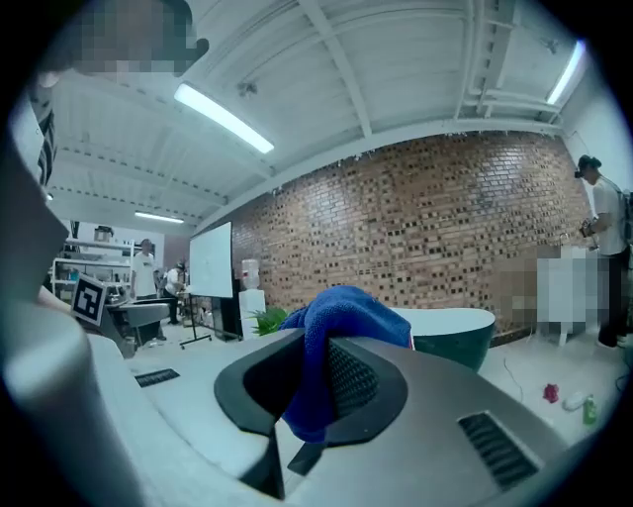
Please report the distance between the lens and the spot at pixel [292, 227]. Measure in meters. Answer: About 2.37m
Please report the distance between the lens and the spot at pixel [285, 270]. Measure in meters. Answer: About 2.35m
Please report the distance between the lens and the spot at pixel [432, 270]. Measure in meters. Answer: About 1.42m
Please report the distance between the lens and the spot at pixel [305, 179]. Measure in meters. Answer: About 2.34m
